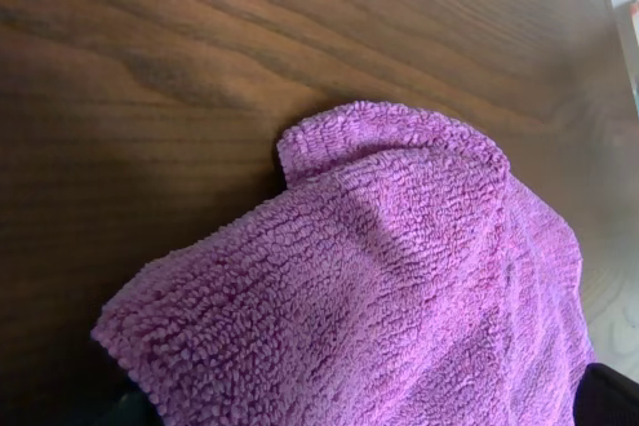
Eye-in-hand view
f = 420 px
The cloth at pixel (355, 333) is located 3.3 centimetres from the end effector's fingertips.
